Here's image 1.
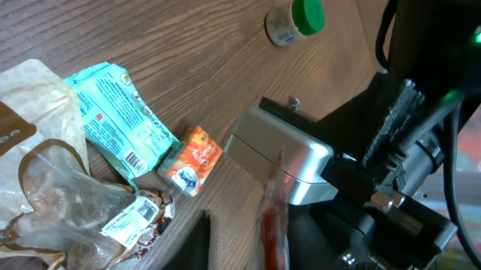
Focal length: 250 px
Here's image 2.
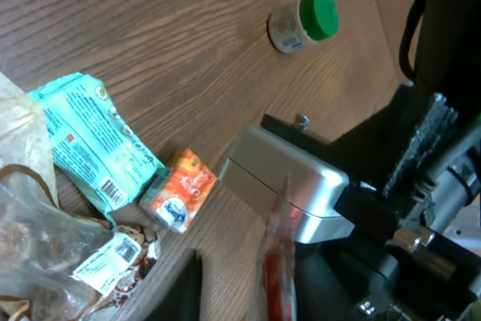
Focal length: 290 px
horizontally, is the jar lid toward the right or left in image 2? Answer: Right
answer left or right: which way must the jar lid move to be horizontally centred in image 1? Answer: Left
